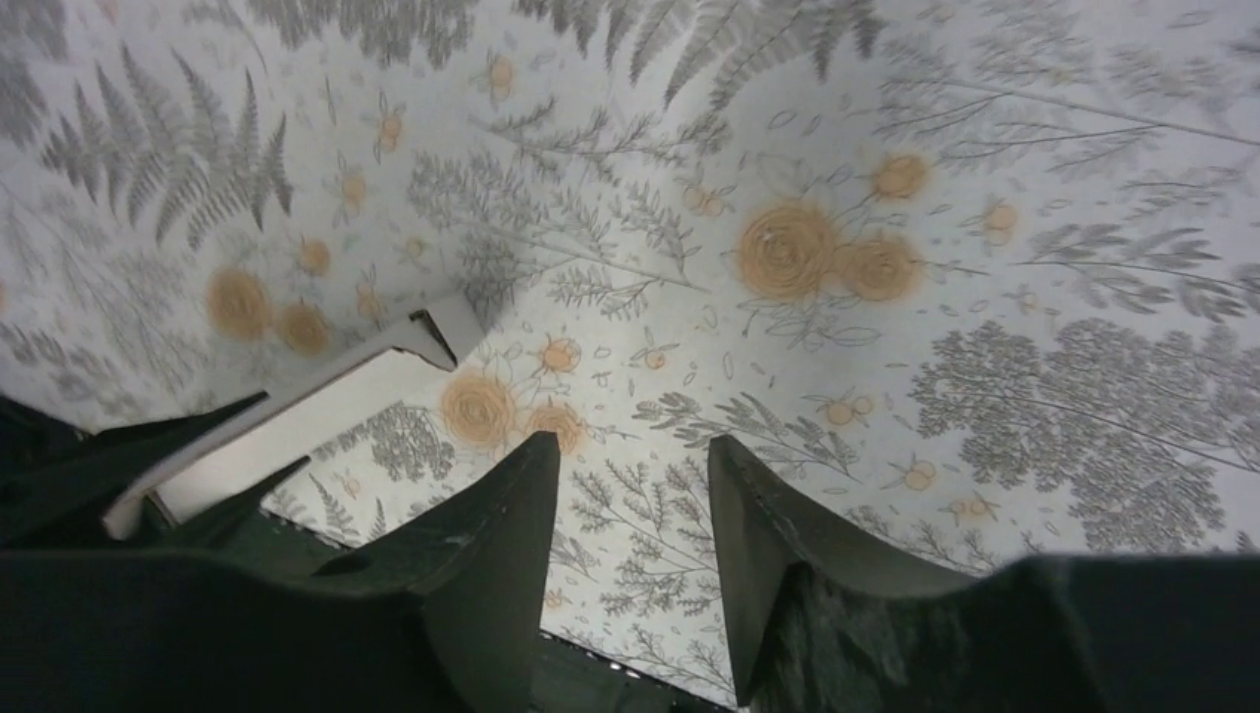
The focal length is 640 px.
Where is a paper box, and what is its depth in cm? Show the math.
Position in the image: (409, 357)
Endpoints: (275, 393), (307, 452)
Span in the image = sqrt((307 - 275)**2 + (452 - 393)**2) = 67 px
Physical span ~ 2.5 cm
Depth = focal length * physical span / span in the image = 640 * 2.5 / 67 = 23.9 cm
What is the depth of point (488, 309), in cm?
32.1
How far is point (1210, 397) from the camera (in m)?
0.268
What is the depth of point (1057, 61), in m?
0.252
